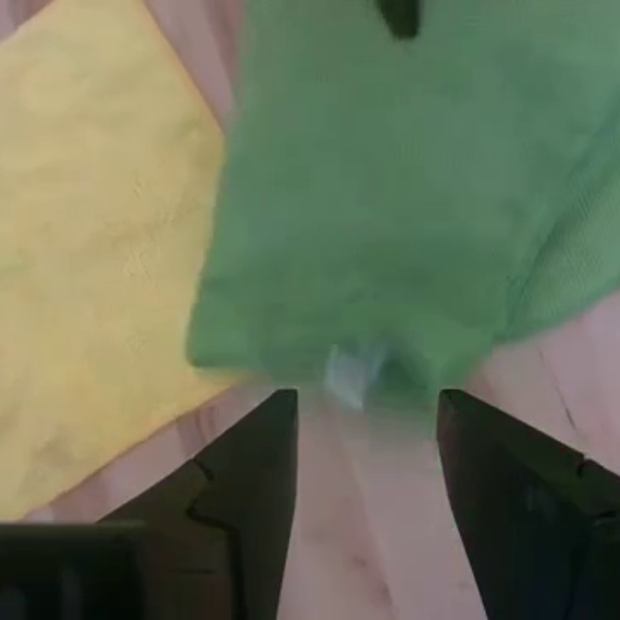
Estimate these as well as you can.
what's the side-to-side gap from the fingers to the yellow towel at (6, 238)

From here, 8.2 inches to the left.

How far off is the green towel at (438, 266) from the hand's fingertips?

7.0 inches away.

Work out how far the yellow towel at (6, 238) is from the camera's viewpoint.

14.0 inches, roughly.

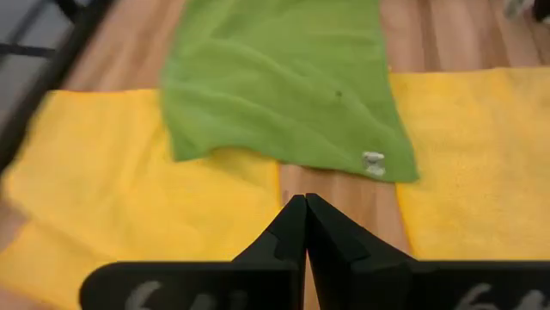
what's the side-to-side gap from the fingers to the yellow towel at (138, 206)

From here, 6.0 inches to the left.

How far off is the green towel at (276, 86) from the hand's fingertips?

9.9 inches away.

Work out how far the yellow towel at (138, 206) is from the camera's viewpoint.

11.2 inches, roughly.

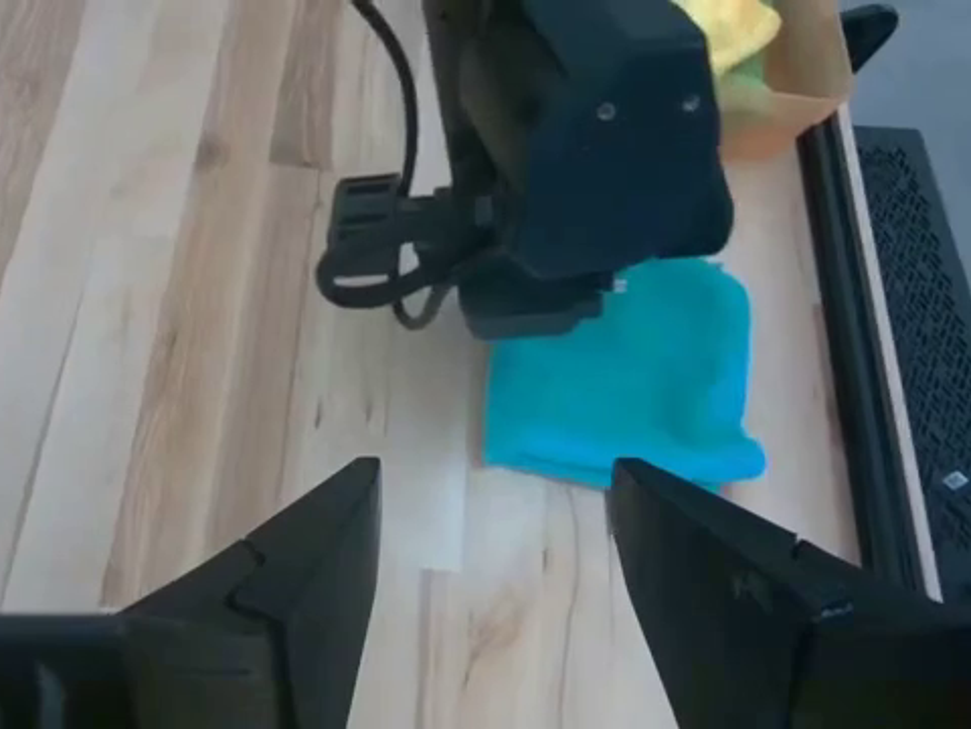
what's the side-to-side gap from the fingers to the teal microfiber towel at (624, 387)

From here, 3.8 inches to the right.

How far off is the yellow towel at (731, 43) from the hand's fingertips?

15.7 inches away.

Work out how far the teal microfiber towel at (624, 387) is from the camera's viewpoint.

14.6 inches, roughly.

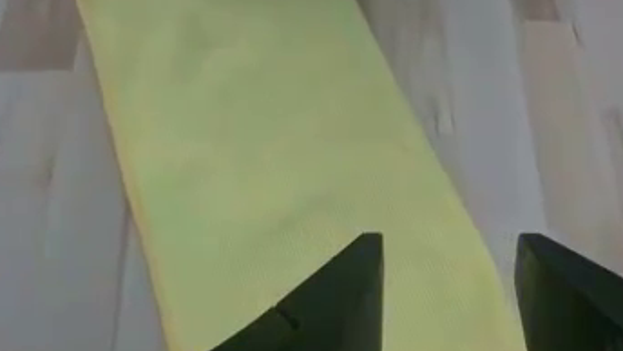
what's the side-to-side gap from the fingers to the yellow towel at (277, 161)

From here, 2.9 inches to the left.

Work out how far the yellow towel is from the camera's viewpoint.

12.6 inches, roughly.

